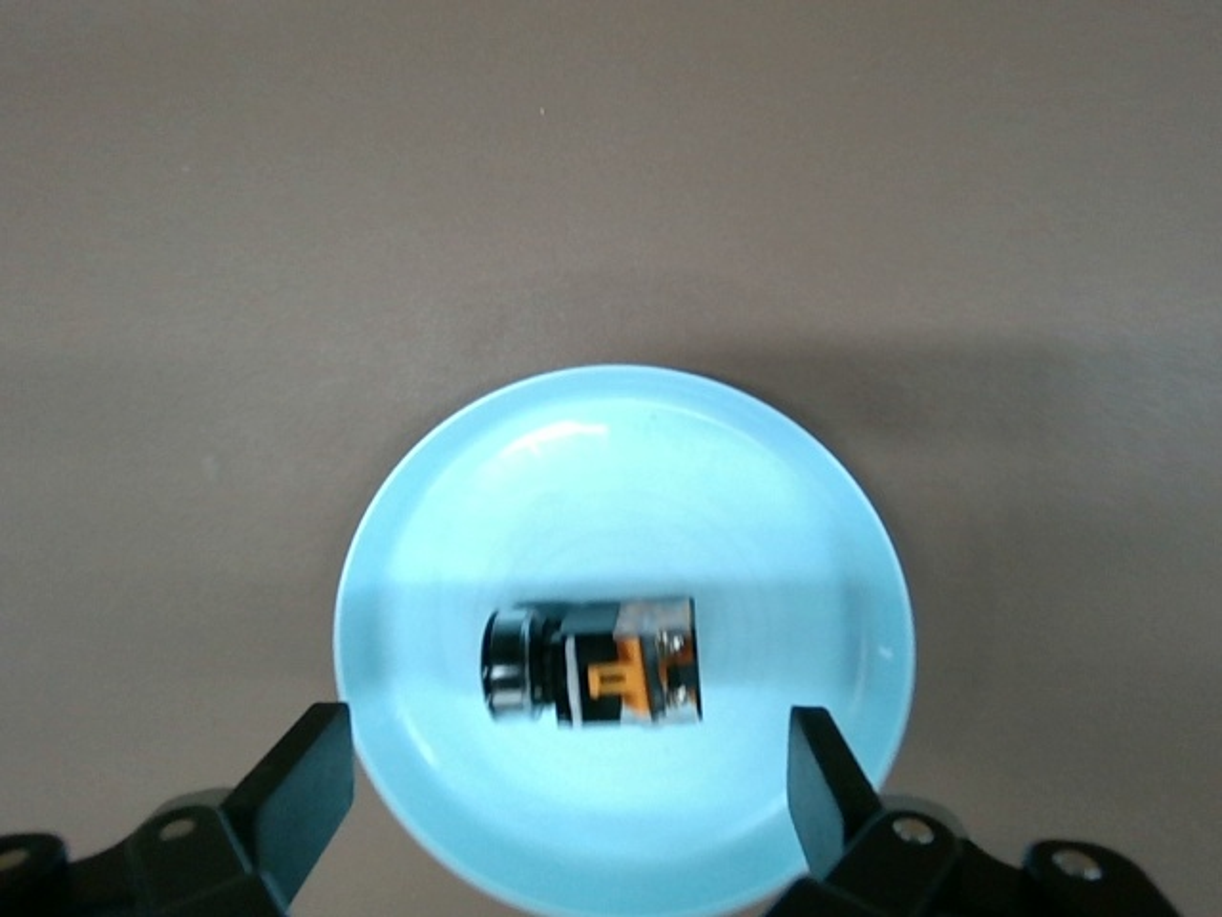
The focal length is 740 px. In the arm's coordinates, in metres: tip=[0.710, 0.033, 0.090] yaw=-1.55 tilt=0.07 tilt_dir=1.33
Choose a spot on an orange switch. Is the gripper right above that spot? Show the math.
Orange switch: pixel (598, 673)
Going straight down, the gripper lands at: (594, 664)
Offset right in the picture: about 0.002 m
Offset up in the picture: about -0.003 m
Picture right, in the arm's axes = (cos(yaw), sin(yaw)) = (cos(-1.55), sin(-1.55)) = (0.021, -1.000)
Picture up, in the arm's axes = (-sin(yaw), cos(yaw)) = (1.000, 0.021)
Move = offset right * picture right + offset up * picture up = 0.002 * (0.021, -1.000) + (-0.003) * (1.000, 0.021) = (-0.003, -0.002) m
Goal = tip + move = (0.710, 0.033) + (-0.003, -0.002) = (0.707, 0.031) m
Length of the move = sqrt((-0.003)^2 + (-0.002)^2) = 0.004 m
Lined up (within 0.02 m)? 0.004 < 0.02, so yes
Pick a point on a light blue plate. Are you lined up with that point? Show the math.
Light blue plate: pixel (631, 459)
Going straight down, the gripper lands at: (594, 664)
Offset right in the picture: about 0.011 m
Offset up in the picture: about 0.059 m
Picture right, in the arm's axes = (cos(yaw), sin(yaw)) = (cos(-1.55), sin(-1.55)) = (0.021, -1.000)
Picture up, in the arm's axes = (-sin(yaw), cos(yaw)) = (1.000, 0.021)
Move = offset right * picture right + offset up * picture up = 0.011 * (0.021, -1.000) + 0.059 * (1.000, 0.021) = (0.059, -0.010) m
Goal = tip + move = (0.710, 0.033) + (0.059, -0.010) = (0.769, 0.023) m
Length of the move = sqrt(0.059^2 + (-0.010)^2) = 0.060 m
Lined up (within 0.02 m)? 0.060 >= 0.02, so no
